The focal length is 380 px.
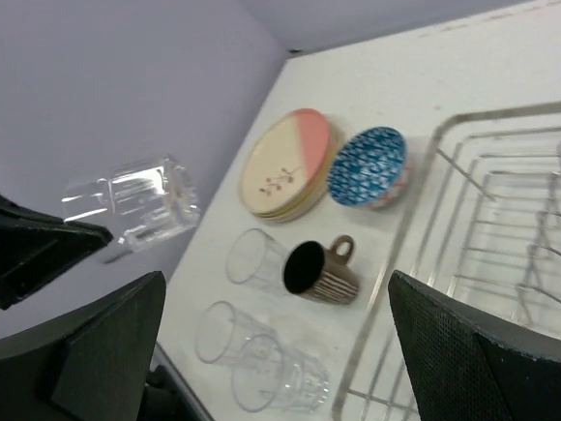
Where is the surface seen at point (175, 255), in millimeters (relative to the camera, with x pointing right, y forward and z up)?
(-250, 901, -106)

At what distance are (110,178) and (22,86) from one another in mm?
526

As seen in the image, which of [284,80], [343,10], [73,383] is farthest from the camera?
[284,80]

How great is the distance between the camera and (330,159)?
592 millimetres

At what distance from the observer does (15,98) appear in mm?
665

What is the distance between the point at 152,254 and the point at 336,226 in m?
0.498

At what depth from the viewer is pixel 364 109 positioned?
622mm

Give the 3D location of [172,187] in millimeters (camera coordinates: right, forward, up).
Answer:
(-83, 293, 18)

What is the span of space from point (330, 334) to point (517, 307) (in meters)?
0.211

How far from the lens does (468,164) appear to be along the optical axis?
0.444 m

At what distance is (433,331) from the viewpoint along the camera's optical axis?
0.339 feet

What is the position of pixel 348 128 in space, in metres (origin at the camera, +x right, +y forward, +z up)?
(0.111, 0.627, 0.134)

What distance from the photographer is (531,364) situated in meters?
0.063

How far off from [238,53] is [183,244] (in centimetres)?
46.6

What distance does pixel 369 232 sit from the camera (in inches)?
19.71

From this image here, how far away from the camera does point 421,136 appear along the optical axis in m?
0.514

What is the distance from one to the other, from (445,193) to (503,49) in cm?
20.5

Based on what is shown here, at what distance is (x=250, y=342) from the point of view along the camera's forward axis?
54.8cm

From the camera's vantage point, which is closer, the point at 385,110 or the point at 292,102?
the point at 385,110

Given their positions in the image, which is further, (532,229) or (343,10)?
(343,10)

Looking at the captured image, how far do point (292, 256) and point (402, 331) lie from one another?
342mm

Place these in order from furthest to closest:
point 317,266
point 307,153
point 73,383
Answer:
point 307,153 > point 317,266 > point 73,383

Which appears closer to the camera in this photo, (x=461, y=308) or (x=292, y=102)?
(x=461, y=308)
